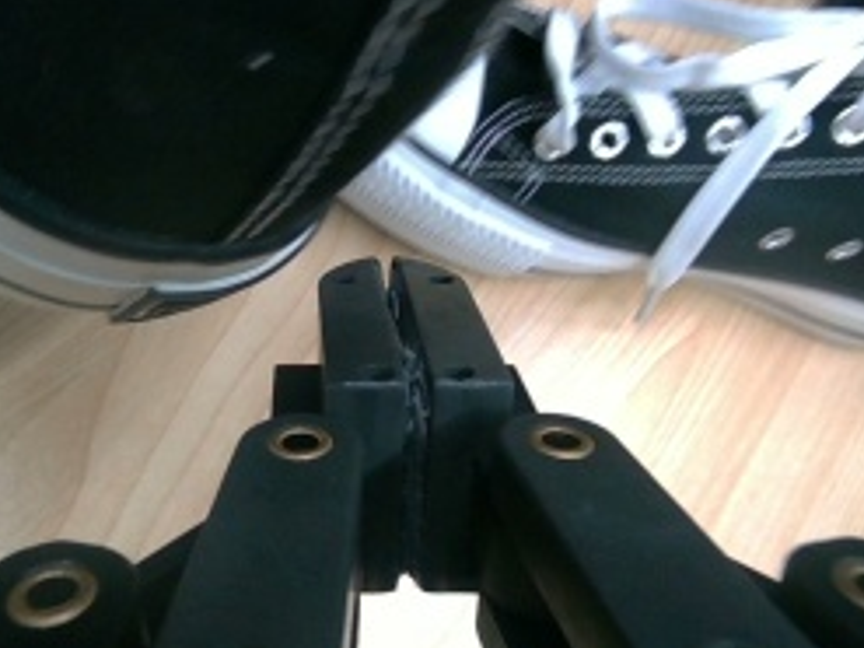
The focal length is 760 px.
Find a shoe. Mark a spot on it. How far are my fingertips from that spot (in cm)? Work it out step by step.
Where the fingertips would meet: pixel (397, 387), depth ≈ 11.4 cm
Shoe: pixel (746, 169), depth ≈ 20.5 cm
Ahead = object depth − fingertip depth = 20.5 − 11.4 = 9.1 cm
Right of the fingertips ≈ 10.3 cm
Down from the fingertips ≈ -5.3 cm
Straight-line distance = √(ahead² + right² + down²) = √(9.1² + 10.3² + (-5.3)²) = 14.7 cm
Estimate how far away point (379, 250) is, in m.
0.243
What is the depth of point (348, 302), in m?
0.111
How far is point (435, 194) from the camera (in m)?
0.213
